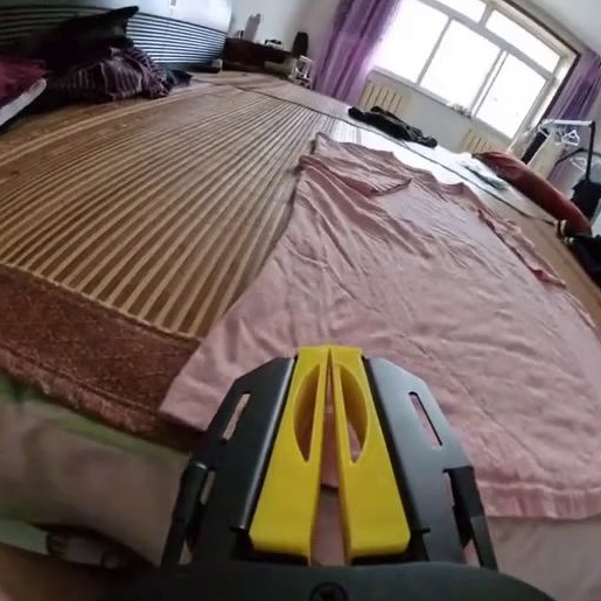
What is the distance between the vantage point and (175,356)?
0.326m

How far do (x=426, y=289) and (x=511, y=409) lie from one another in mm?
268

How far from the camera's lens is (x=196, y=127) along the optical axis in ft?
3.163

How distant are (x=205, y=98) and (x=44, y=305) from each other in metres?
1.425

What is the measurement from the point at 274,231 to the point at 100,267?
30.6cm

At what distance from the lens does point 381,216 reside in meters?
0.801

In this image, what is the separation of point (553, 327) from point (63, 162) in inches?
47.27

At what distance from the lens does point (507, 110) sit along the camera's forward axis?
4976 mm

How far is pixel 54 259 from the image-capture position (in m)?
0.362

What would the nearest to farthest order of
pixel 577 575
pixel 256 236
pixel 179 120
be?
pixel 577 575
pixel 256 236
pixel 179 120

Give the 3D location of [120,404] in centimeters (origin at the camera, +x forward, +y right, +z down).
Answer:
(26.7, -16.6, 8.9)

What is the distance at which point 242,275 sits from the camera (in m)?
0.466

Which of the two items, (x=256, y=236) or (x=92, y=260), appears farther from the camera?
(x=256, y=236)

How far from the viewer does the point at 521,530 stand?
29.3 centimetres

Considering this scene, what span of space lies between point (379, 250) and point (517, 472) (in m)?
0.474

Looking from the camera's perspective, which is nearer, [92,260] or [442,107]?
[92,260]

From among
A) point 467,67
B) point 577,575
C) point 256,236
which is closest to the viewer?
point 577,575

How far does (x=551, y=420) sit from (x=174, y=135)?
1097 mm

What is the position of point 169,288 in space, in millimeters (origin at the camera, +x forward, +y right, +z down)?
(401, -164, -18)

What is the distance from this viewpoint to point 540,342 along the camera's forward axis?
23.72 inches

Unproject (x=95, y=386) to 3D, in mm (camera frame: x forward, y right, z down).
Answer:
(267, -193, 73)

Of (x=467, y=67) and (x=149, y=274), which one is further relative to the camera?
(x=467, y=67)

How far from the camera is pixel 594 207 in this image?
11.866 feet
